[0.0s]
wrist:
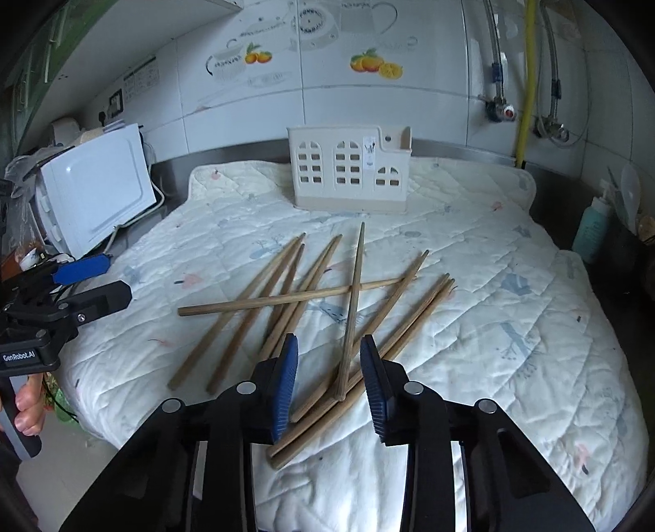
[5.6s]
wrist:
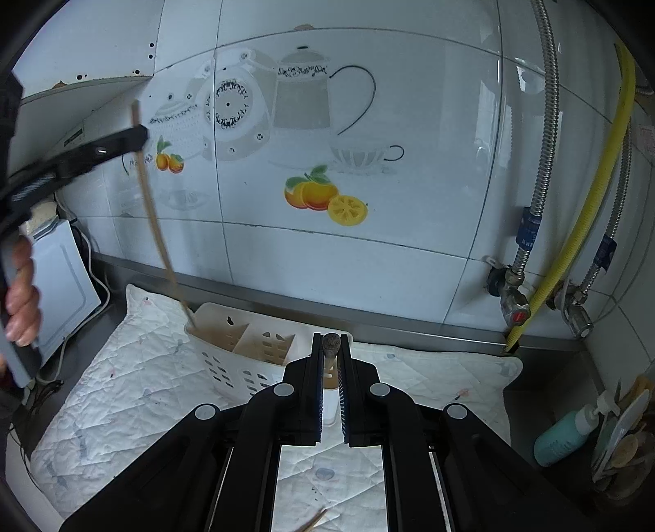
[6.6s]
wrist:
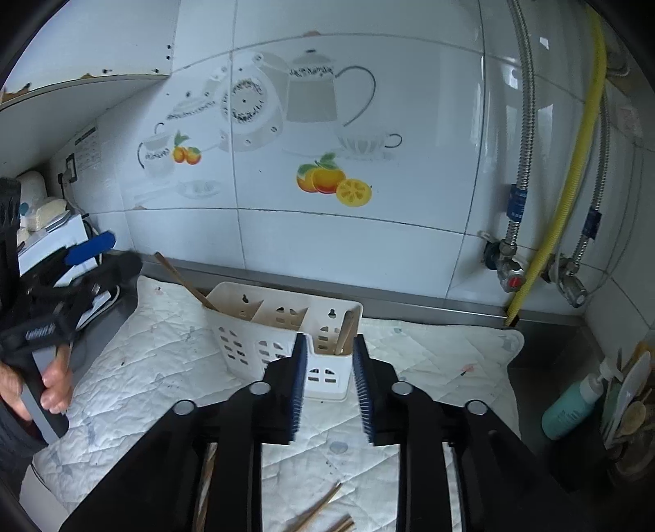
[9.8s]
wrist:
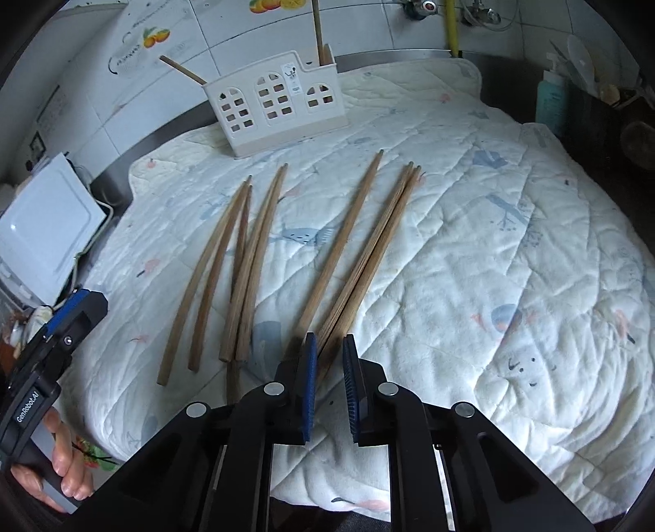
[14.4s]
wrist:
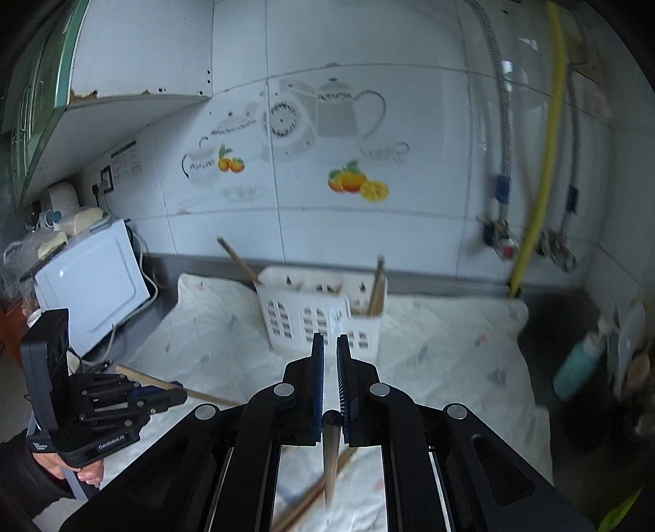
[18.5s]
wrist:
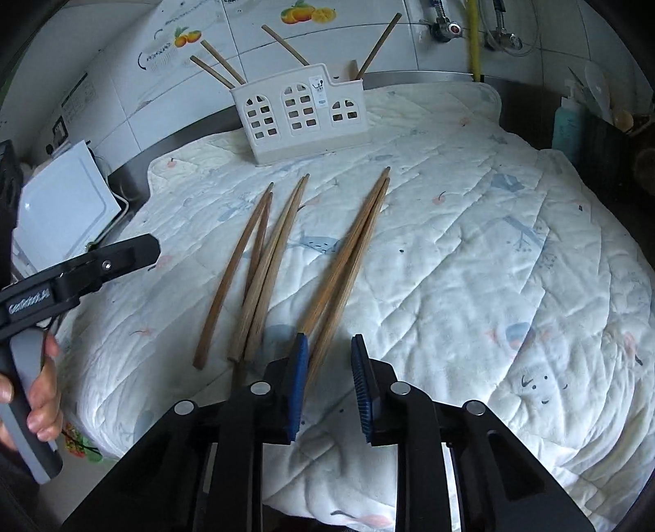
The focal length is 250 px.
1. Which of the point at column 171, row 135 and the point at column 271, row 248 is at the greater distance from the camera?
The point at column 171, row 135.
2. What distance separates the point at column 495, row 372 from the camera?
99 millimeters.
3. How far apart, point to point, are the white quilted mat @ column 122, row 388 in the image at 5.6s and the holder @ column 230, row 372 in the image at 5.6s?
257 millimeters.
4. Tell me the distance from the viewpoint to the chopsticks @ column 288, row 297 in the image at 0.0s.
230 millimeters.
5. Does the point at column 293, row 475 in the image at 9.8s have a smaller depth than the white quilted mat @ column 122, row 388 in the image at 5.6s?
Yes.
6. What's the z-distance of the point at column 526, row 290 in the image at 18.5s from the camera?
124 millimeters.
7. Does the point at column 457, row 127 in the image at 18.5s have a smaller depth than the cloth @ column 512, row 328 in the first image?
No.
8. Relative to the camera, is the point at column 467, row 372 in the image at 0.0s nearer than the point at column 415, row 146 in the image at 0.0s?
Yes.
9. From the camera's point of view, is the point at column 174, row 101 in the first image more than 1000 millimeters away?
No.
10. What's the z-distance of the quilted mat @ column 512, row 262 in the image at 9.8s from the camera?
133 millimeters.
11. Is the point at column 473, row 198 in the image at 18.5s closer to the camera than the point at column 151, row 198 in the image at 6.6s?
Yes.
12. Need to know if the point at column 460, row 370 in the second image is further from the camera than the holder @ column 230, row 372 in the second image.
Yes.
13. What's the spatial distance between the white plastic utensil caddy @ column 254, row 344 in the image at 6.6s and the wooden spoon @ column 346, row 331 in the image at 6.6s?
113 millimeters.
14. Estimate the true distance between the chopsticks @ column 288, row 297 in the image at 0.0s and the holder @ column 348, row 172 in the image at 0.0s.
235 millimeters.
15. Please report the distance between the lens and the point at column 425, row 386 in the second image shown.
352 millimeters.
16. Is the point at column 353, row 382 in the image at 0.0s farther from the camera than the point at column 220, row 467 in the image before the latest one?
Yes.
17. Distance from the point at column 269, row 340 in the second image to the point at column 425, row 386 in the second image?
249 millimeters.
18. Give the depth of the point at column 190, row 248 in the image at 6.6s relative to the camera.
426 millimeters.
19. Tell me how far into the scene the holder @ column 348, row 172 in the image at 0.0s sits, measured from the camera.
363 millimeters.
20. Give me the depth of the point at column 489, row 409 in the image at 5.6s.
311 millimeters.
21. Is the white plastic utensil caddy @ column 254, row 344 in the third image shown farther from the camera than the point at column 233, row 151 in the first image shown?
No.
